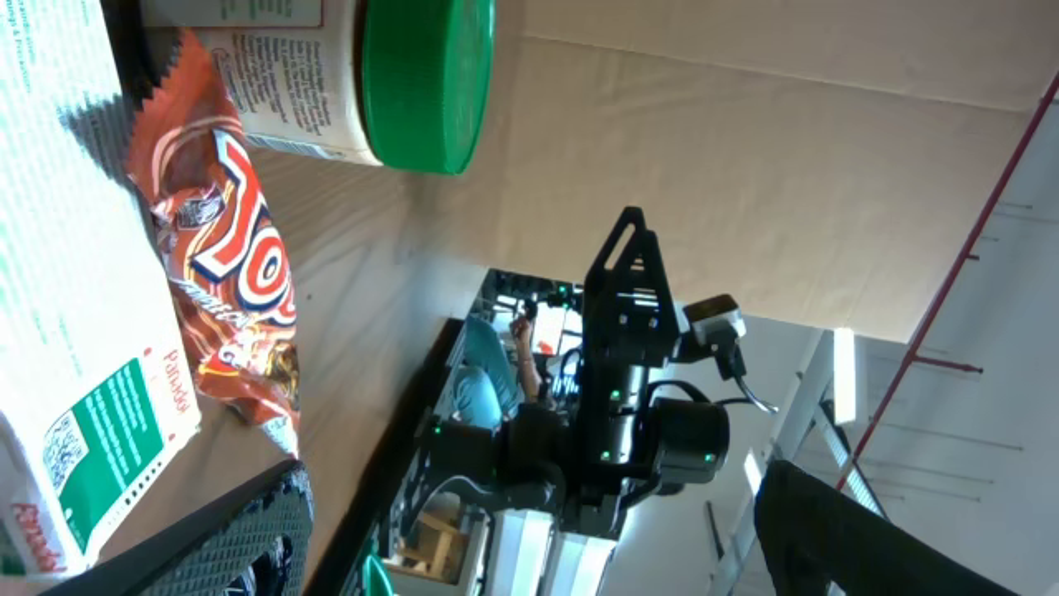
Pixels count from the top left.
<question>Sweeping across the image from its right edge, which of the green cap at (427, 35) or the red snack packet at (189, 166) would the gripper draw level with first?</question>
<answer>The green cap.</answer>
<question>To keep a tool well away from the green cap at (427, 35), on which side of the red snack packet at (189, 166) should it wait, left or right in the image?</question>
<answer>Left.</answer>
<question>A curtain is raised over the photo from its bottom edge. Which of the green cap at (427, 35) or the red snack packet at (189, 166) gets covered first?</question>
<answer>The red snack packet.</answer>
<question>If the image is covered over from the top downward, is the red snack packet at (189, 166) hidden before the green cap at (427, 35)?</question>
<answer>No.</answer>
